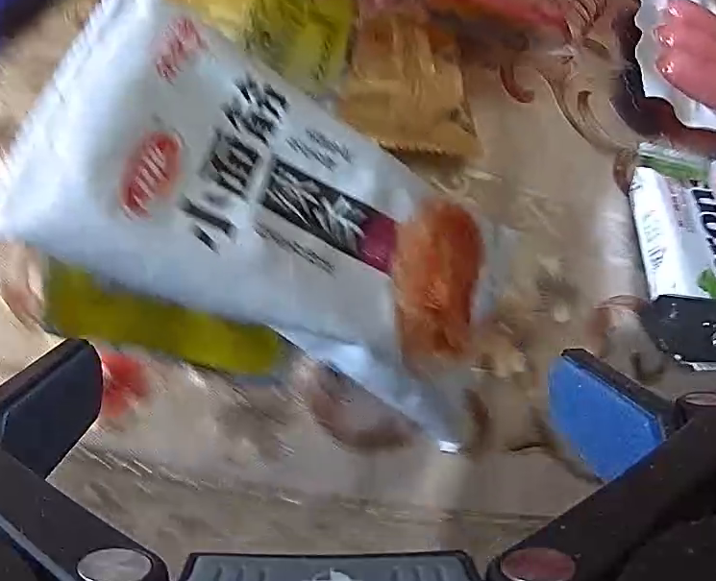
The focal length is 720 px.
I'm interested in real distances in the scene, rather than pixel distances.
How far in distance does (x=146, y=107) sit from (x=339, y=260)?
0.058m

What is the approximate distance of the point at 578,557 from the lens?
2.61 inches

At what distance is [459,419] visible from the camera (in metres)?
0.195

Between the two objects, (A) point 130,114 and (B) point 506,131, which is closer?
(A) point 130,114

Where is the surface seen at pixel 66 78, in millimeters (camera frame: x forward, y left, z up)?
(148, 66, 47)

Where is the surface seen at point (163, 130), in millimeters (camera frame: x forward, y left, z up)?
(154, 43, 35)

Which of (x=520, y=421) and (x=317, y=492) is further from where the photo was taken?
(x=520, y=421)

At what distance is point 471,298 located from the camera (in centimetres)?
19.5

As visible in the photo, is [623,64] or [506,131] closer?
[506,131]

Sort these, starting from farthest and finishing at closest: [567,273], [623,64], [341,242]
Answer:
[623,64], [567,273], [341,242]

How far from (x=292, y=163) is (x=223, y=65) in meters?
0.029

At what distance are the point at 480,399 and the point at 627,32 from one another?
175 mm

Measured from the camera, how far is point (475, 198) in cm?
22.7

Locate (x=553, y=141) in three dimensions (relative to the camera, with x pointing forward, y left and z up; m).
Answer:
(0.245, -0.069, 0.051)

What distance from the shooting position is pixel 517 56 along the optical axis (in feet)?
0.824

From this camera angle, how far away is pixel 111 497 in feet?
0.552

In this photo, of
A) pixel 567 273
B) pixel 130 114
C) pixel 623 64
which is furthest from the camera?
pixel 623 64

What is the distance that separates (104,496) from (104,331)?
42mm

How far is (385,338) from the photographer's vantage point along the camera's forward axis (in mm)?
174

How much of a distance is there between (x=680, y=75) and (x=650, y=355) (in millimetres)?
119

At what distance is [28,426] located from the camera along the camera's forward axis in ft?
0.358

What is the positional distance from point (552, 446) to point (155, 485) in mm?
116

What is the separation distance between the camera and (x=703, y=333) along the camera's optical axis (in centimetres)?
19.9
